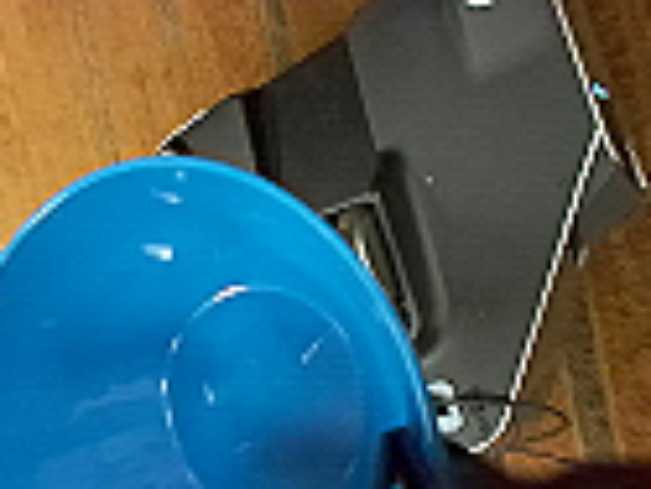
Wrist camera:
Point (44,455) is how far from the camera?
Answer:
Roughly 6.6 inches
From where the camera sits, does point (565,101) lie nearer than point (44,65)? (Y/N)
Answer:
Y
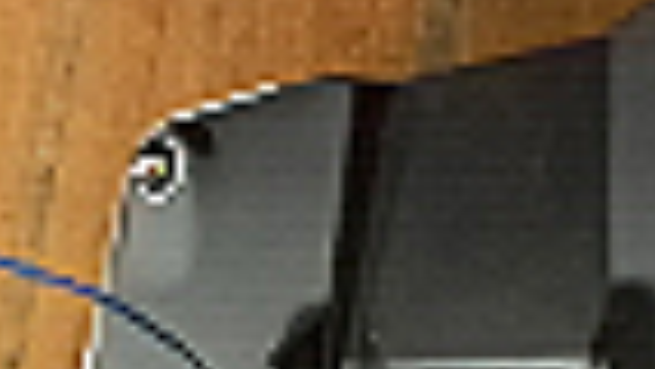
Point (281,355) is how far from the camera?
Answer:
Roughly 21.0 inches
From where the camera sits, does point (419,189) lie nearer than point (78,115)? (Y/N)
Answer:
Y
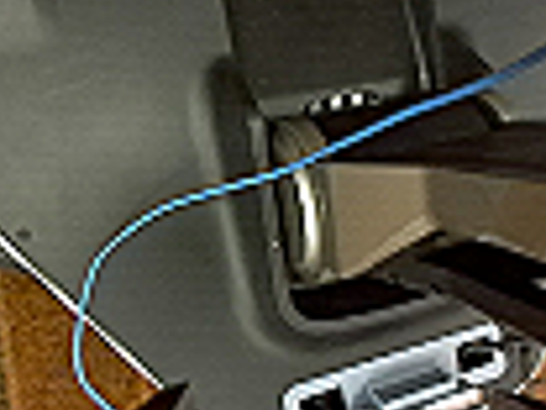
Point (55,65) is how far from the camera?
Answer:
Roughly 13.5 inches
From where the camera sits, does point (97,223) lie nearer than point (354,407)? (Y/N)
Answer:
Y
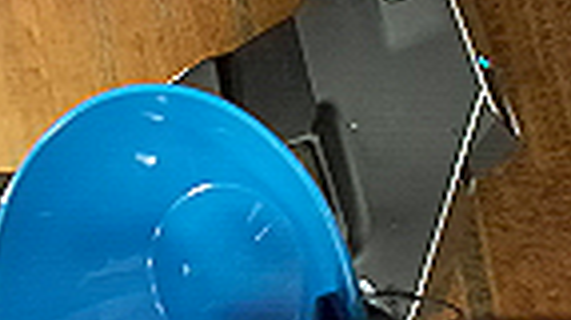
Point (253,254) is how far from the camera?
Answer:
Roughly 6.9 inches
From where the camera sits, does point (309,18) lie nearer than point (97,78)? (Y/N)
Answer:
Y
